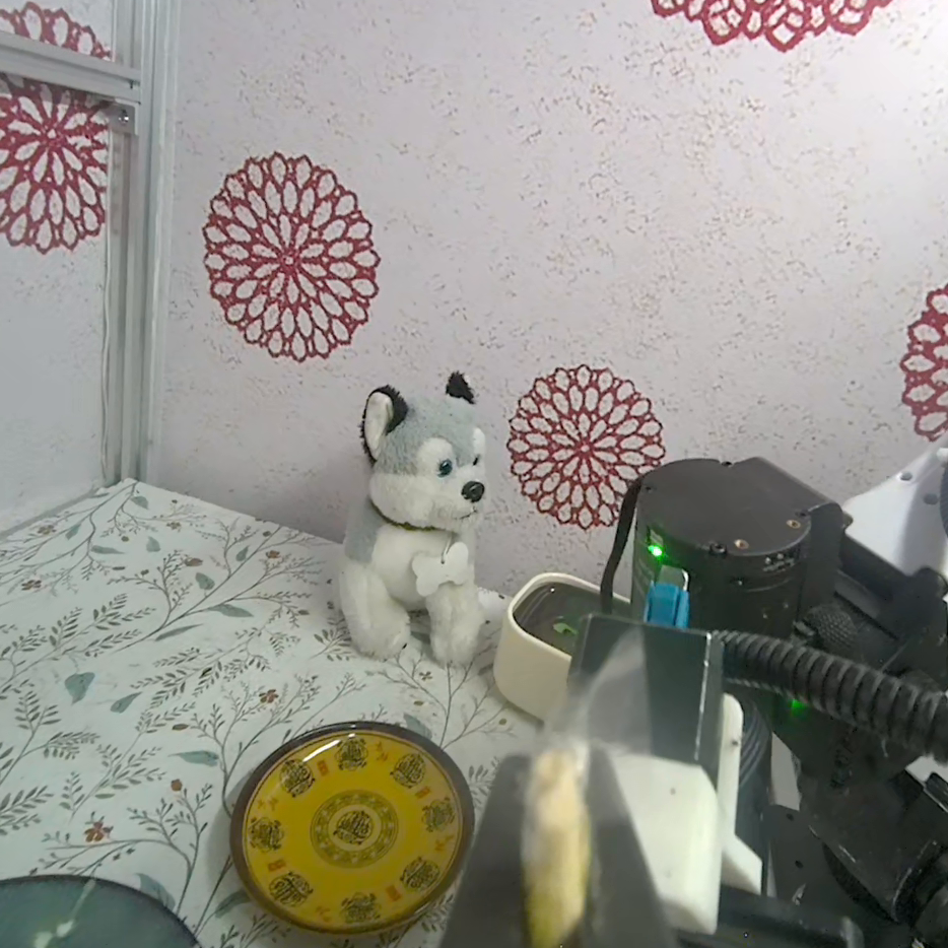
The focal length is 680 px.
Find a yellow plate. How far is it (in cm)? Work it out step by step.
Position in the image: (356, 810)
Endpoints: (315, 929), (387, 724)
Apparent span = sqrt((387 - 315)^2 + (929 - 724)^2) = 217 px
Actual span ≈ 13.7 cm
Distance from the camera = focal length * actual span / apparent span = 680 * 13.7 / 217 = 42.9 cm
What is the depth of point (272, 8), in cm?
69.5
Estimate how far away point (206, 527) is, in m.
0.75
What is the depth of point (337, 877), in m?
0.42
